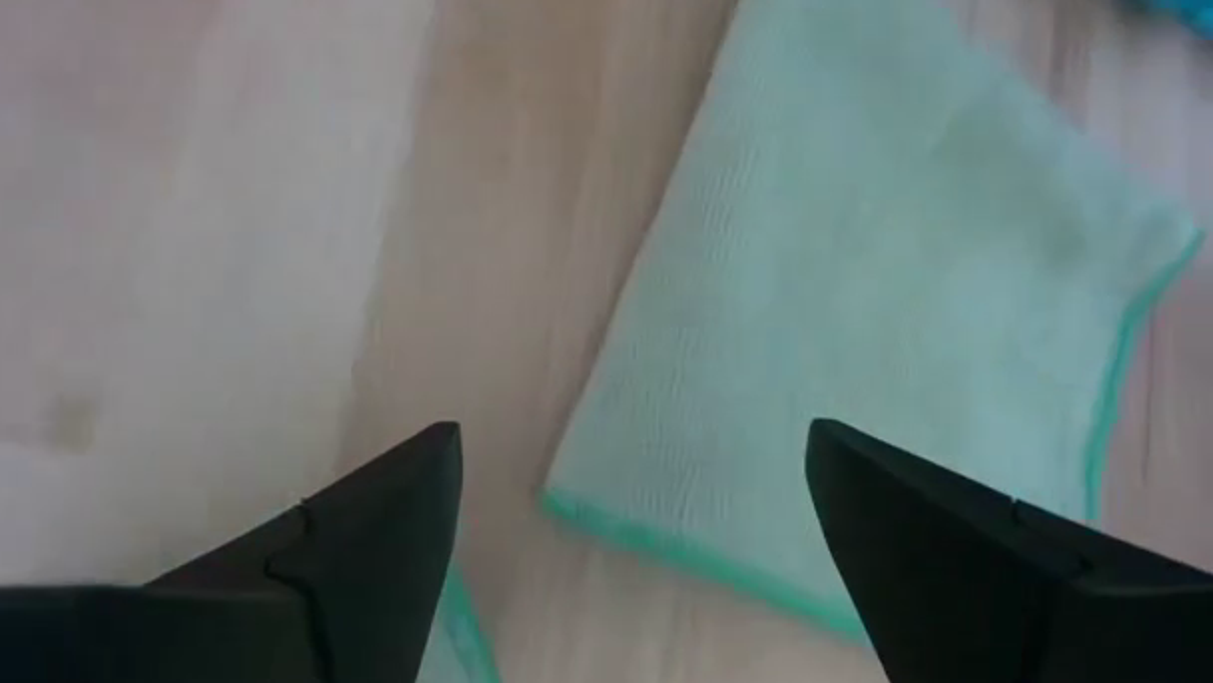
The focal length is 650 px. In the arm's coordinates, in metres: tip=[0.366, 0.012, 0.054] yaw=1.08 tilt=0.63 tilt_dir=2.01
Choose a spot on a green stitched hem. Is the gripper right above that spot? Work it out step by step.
Green stitched hem: pixel (639, 538)
Spot straight below the gripper: (527, 446)
Gap right in the picture ≈ 0.032 m
Gap up in the picture ≈ -0.025 m
Picture right, in the arm's axes = (cos(yaw), sin(yaw)) = (cos(1.08), sin(1.08)) = (0.471, 0.882)
Picture up, in the arm's axes = (-sin(yaw), cos(yaw)) = (-0.882, 0.471)
Move = gap right · picture right + gap up · picture up = 0.032 · (0.471, 0.882) + (-0.025) · (-0.882, 0.471) = (0.037, 0.016) m
New position = tip + move = (0.366, 0.012) + (0.037, 0.016) = (0.403, 0.028) m
Distance to move = √(0.037² + 0.016²) = 0.040 m
Lined up (within 0.02 m)? 0.040 ≥ 0.02, so no
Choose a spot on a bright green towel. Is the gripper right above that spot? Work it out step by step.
Bright green towel: pixel (908, 262)
Spot straight below the gripper: (527, 446)
Gap right in the picture ≈ 0.134 m
Gap up in the picture ≈ 0.059 m
Picture right, in the arm's axes = (cos(yaw), sin(yaw)) = (cos(1.08), sin(1.08)) = (0.471, 0.882)
Picture up, in the arm's axes = (-sin(yaw), cos(yaw)) = (-0.882, 0.471)
Move = gap right · picture right + gap up · picture up = 0.134 · (0.471, 0.882) + 0.059 · (-0.882, 0.471) = (0.011, 0.146) m
New position = tip + move = (0.366, 0.012) + (0.011, 0.146) = (0.377, 0.158) m
Distance to move = √(0.011² + 0.146²) = 0.146 m
Lined up (within 0.02 m)? 0.146 ≥ 0.02, so no
